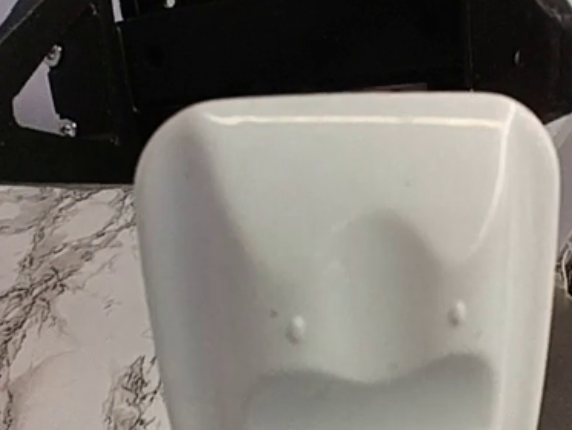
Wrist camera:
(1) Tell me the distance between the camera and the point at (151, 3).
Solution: 5.9 in
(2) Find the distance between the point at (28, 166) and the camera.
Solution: 3.9 in
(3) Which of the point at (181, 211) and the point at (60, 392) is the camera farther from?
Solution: the point at (60, 392)
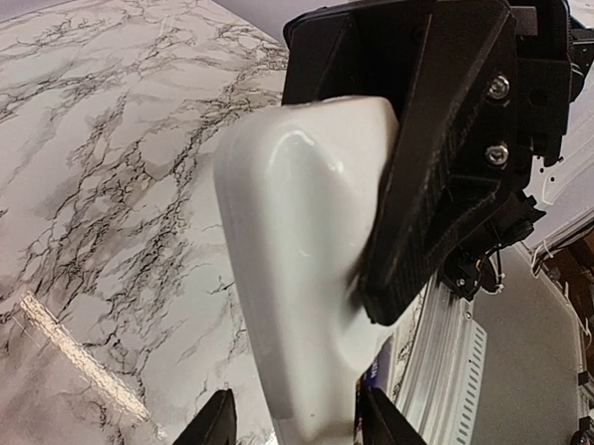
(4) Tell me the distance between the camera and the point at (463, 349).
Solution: 14.4 in
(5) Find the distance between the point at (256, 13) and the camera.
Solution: 24.2 in
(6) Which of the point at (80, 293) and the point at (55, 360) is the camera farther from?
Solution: the point at (80, 293)
